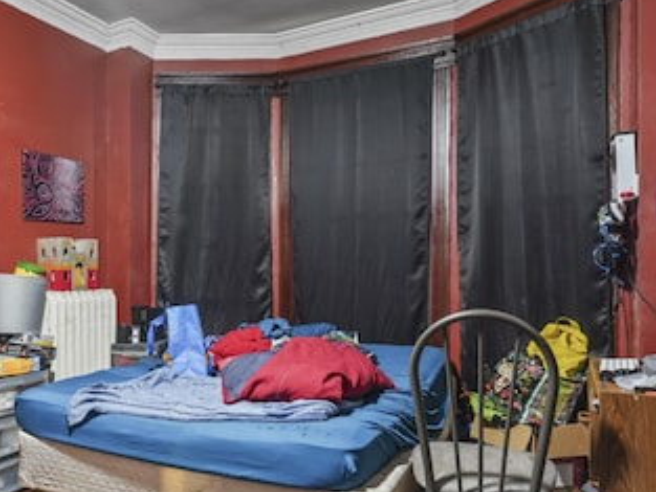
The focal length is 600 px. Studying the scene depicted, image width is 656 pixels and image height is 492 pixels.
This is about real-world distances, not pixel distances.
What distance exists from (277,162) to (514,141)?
1623mm

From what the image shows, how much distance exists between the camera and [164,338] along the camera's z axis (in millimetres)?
3736

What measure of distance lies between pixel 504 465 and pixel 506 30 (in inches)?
116

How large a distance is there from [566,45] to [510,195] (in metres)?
0.85

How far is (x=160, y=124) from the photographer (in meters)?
4.49

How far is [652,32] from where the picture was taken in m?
3.18

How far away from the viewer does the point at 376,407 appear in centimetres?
236

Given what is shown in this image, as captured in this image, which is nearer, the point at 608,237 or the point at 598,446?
the point at 598,446

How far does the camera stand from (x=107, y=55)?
4.29m

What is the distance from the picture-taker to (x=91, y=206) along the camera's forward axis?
4107 millimetres

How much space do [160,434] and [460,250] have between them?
8.58ft

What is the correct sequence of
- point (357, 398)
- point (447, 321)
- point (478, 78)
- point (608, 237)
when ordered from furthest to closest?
point (478, 78)
point (608, 237)
point (357, 398)
point (447, 321)

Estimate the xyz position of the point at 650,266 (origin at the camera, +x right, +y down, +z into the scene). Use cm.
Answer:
(141, 11, 313)

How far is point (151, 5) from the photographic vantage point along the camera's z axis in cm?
400

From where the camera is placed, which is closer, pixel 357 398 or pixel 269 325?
pixel 357 398

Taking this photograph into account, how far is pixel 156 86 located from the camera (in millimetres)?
4535

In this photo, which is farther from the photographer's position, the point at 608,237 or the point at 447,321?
the point at 608,237

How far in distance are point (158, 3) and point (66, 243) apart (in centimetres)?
174

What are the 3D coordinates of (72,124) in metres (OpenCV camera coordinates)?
(-1.77, -0.85, 3.91)

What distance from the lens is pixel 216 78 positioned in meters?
4.62

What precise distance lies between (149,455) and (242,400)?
17.1 inches

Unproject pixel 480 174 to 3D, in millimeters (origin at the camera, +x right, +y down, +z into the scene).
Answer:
(895, -431, 4075)

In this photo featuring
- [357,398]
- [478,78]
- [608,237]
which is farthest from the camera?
[478,78]
